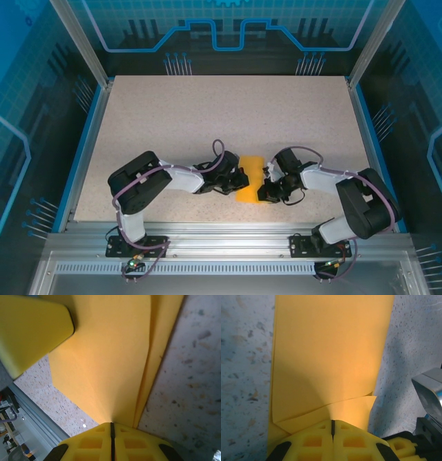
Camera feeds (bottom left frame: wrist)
Q1. How far must the jaws travel forward to reach the level of the rail located at column 31, row 409? Roughly is fine. Tell me briefly.
A1. The rail located at column 31, row 409 is 6 inches ahead.

Q2. so is the rail located at column 31, row 409 left of the tool tip or what
A2. yes

Q3. Is the fingertip distance to the paper located at column 110, row 364 shorter than 0.97 inches?
A3. no

